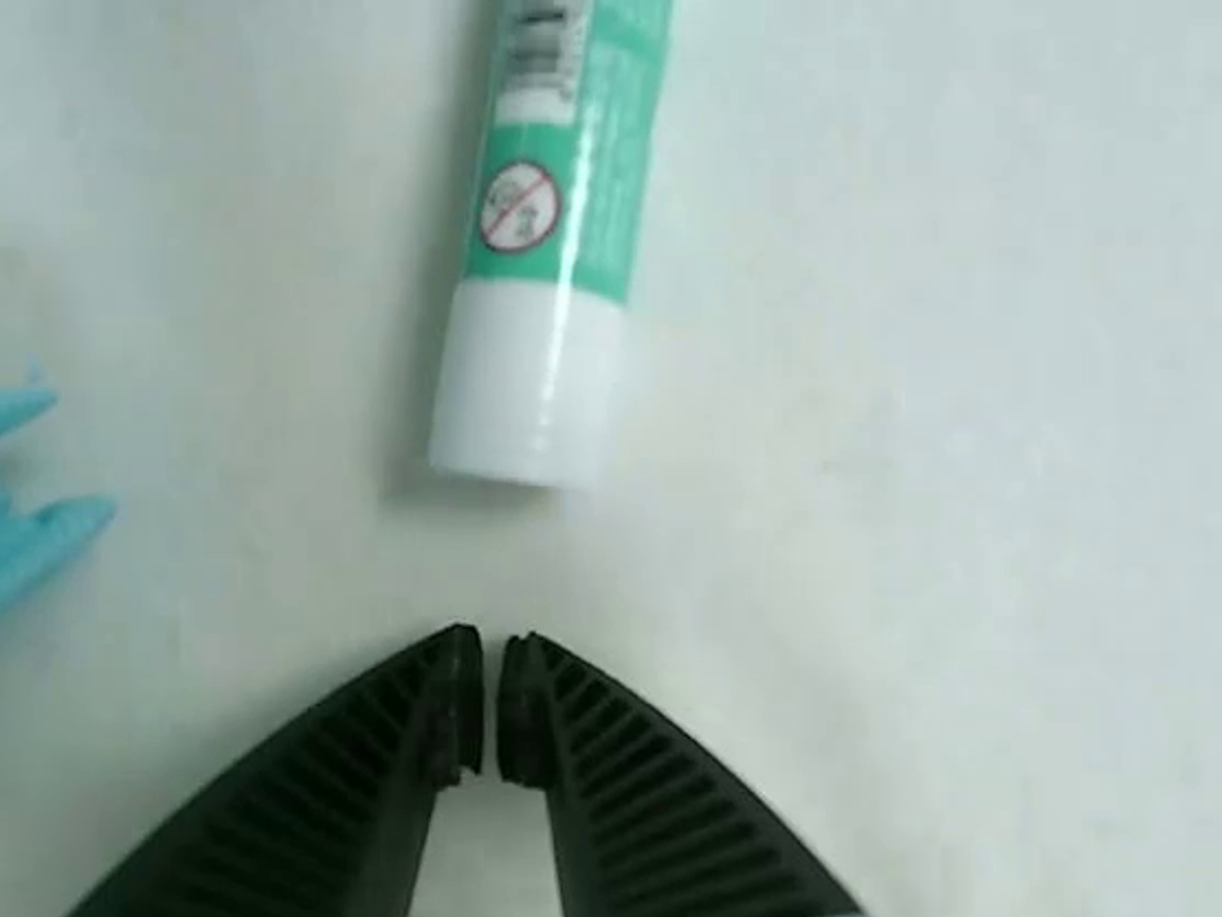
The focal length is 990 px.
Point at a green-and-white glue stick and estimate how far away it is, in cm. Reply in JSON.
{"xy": [552, 242], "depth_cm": 13.0}
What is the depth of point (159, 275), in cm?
14.7
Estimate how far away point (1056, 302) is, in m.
0.134
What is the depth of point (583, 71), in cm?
13.0
